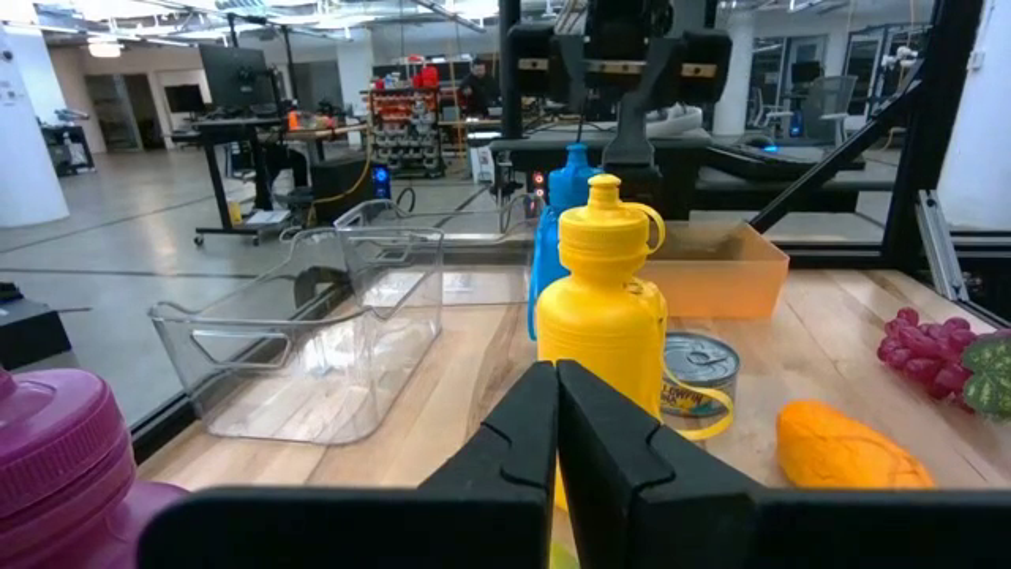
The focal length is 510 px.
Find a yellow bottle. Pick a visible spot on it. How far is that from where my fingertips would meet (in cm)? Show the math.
Where the fingertips would meet: at (557, 379), depth: about 11.0 cm
Yellow bottle: at (602, 308), depth: about 26.0 cm
Forward = object depth - fingertip depth = 26.0 - 11.0 = 15.0 cm
Right of the fingertips: about 3.7 cm
Down from the fingertips: about -0.9 cm
Distance = sqrt(forward^2 + right^2 + down^2) = sqrt(15.0^2 + 3.7^2 + (-0.9)^2) = 15.5 cm
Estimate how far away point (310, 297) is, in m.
0.664
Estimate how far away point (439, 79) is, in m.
4.912
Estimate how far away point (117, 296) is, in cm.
326.5
